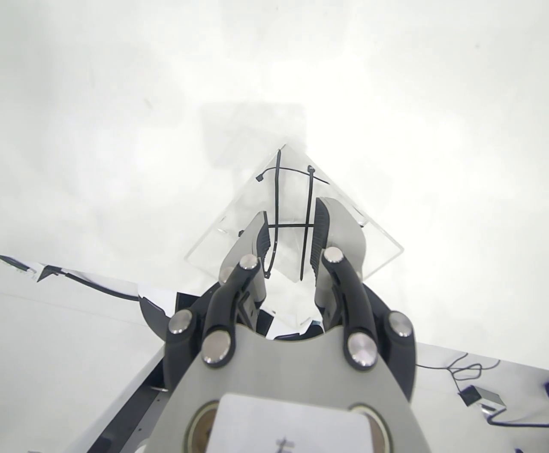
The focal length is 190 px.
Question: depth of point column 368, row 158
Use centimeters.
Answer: It's roughly 13.3 centimeters from the lens.

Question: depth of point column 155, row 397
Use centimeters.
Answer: It's roughly 44.8 centimeters from the lens.

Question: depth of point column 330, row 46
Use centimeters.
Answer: It's roughly 11.0 centimeters from the lens.

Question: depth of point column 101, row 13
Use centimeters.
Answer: It's roughly 10.5 centimeters from the lens.

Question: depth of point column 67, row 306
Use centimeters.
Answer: It's roughly 109.0 centimeters from the lens.

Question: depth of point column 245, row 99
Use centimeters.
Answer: It's roughly 12.0 centimeters from the lens.

